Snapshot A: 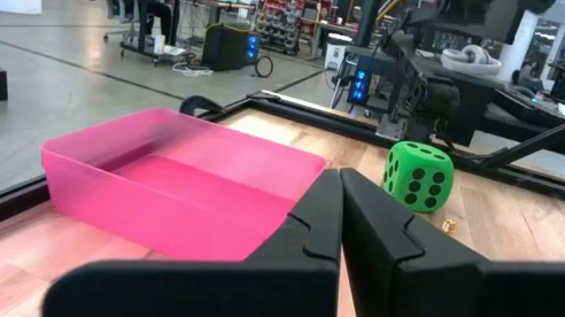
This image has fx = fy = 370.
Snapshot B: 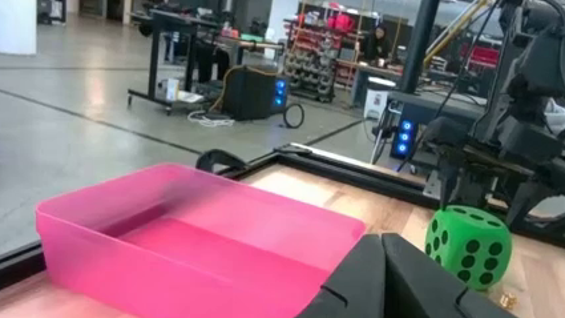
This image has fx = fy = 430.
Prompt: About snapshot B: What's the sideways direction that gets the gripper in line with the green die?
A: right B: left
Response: A

